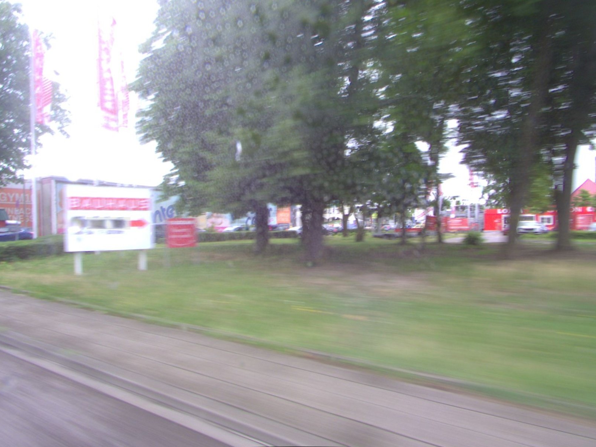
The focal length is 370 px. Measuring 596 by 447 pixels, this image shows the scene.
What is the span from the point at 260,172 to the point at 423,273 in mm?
5814

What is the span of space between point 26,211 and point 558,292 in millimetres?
40267

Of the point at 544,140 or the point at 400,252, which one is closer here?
the point at 544,140

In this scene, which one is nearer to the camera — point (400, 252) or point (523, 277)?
point (523, 277)

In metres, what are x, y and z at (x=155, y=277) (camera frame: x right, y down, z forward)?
(-3.86, 1.41, 9.86)

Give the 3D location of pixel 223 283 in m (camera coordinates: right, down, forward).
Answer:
(-1.84, 1.42, 8.97)

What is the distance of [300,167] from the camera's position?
8276 millimetres

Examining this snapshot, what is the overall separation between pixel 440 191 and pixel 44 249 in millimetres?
22708

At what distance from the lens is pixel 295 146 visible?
8138mm

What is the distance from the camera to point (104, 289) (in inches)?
308

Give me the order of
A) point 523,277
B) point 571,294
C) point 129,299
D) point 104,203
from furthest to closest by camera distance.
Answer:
point 104,203
point 523,277
point 571,294
point 129,299

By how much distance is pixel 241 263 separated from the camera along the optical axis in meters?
13.7

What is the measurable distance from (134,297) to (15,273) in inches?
240

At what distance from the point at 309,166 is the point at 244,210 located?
2282 mm

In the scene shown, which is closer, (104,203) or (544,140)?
(104,203)

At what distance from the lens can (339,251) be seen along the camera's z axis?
19521 mm

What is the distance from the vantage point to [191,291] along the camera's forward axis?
7738 mm

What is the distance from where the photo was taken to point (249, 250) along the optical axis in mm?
19160

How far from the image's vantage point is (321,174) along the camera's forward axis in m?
10.4

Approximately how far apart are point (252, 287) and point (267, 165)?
10.9ft

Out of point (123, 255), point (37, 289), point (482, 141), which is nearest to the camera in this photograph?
point (37, 289)

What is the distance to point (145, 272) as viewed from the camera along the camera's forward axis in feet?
36.2

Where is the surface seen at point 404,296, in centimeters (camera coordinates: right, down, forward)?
(212, 140, 729)
